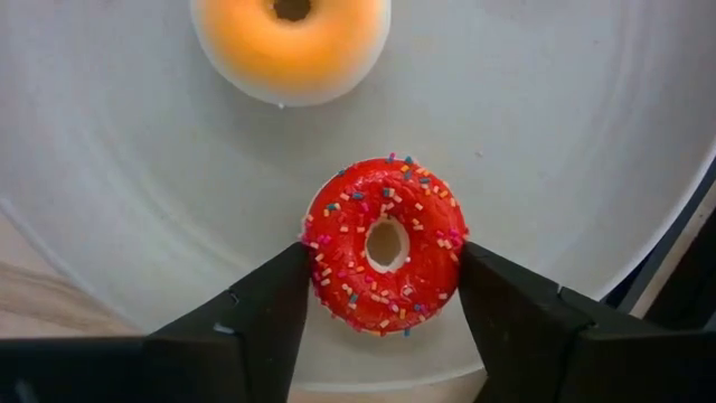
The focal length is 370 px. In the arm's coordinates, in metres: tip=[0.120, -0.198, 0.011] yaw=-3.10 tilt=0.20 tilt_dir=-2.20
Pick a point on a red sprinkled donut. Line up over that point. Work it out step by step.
Red sprinkled donut: at (385, 249)
Going straight down, the gripper lands at: (392, 260)
Gap right in the picture: about -0.002 m
Gap up in the picture: about 0.004 m
Picture right, in the arm's axes = (cos(yaw), sin(yaw)) = (cos(-3.10), sin(-3.10)) = (-0.999, -0.042)
Picture up, in the arm's axes = (-sin(yaw), cos(yaw)) = (0.042, -0.999)
Move = gap right * picture right + gap up * picture up = -0.002 * (-0.999, -0.042) + 0.004 * (0.042, -0.999) = (0.002, -0.004) m
Goal = tip + move = (0.120, -0.198) + (0.002, -0.004) = (0.122, -0.202) m
Distance to move = sqrt(0.002^2 + (-0.004)^2) = 0.004 m
Lined up to begin with (within 0.02 m)? 0.004 < 0.02, so yes
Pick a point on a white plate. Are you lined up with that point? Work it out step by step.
White plate: at (582, 146)
Going straight down, the gripper lands at: (392, 260)
Gap right in the picture: about 0.061 m
Gap up in the picture: about 0.034 m
Picture right, in the arm's axes = (cos(yaw), sin(yaw)) = (cos(-3.10), sin(-3.10)) = (-0.999, -0.042)
Picture up, in the arm's axes = (-sin(yaw), cos(yaw)) = (0.042, -0.999)
Move = gap right * picture right + gap up * picture up = 0.061 * (-0.999, -0.042) + 0.034 * (0.042, -0.999) = (-0.060, -0.037) m
Goal = tip + move = (0.120, -0.198) + (-0.060, -0.037) = (0.060, -0.235) m
Distance to move = sqrt((-0.060)^2 + (-0.037)^2) = 0.070 m
Lined up (within 0.02 m)? 0.070 >= 0.02, so no
